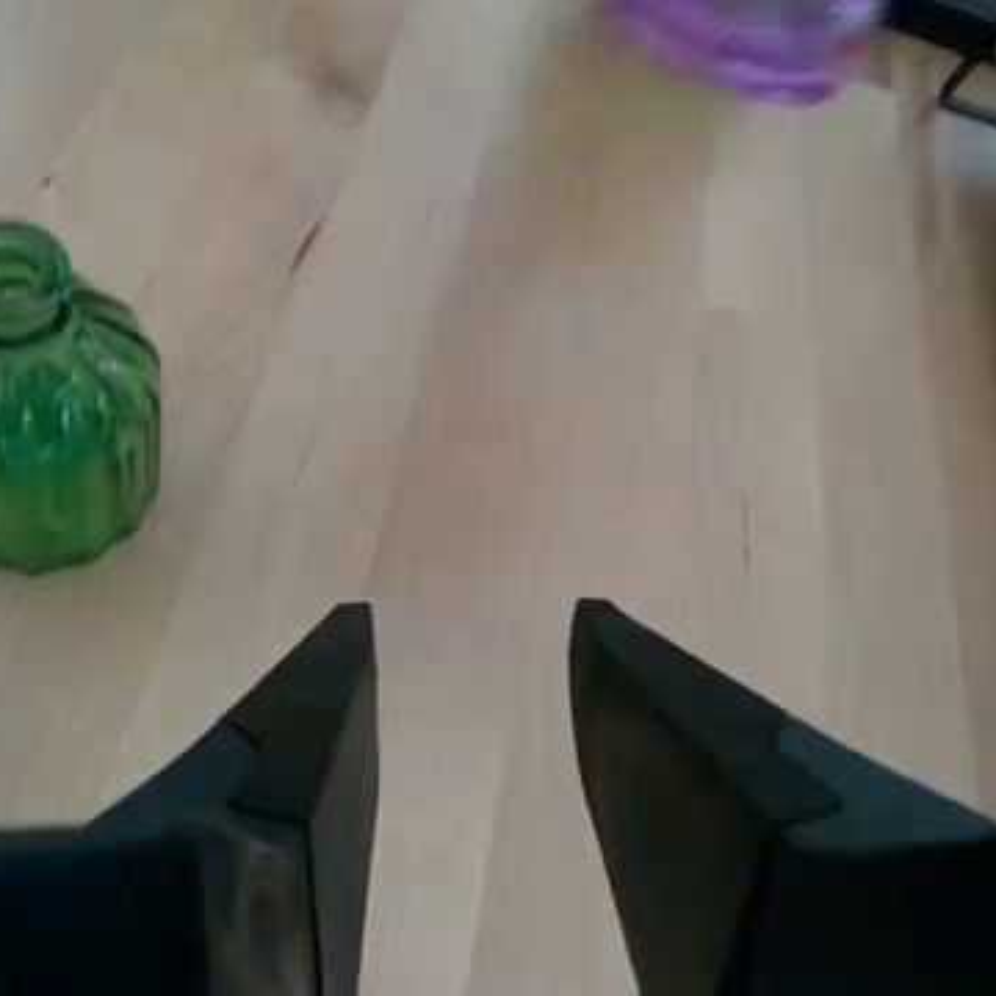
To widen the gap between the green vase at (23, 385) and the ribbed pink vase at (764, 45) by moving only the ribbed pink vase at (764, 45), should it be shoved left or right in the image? right
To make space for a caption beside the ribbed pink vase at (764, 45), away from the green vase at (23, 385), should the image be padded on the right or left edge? right
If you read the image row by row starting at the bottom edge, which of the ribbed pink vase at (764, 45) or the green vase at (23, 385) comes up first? the green vase
